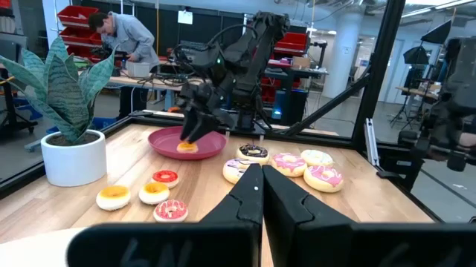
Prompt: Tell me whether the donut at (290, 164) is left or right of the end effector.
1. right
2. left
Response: 1

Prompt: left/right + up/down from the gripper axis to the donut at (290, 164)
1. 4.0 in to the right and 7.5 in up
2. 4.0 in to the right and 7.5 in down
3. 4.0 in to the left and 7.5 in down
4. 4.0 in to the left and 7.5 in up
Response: 2

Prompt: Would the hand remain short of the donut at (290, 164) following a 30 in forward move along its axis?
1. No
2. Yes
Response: 1

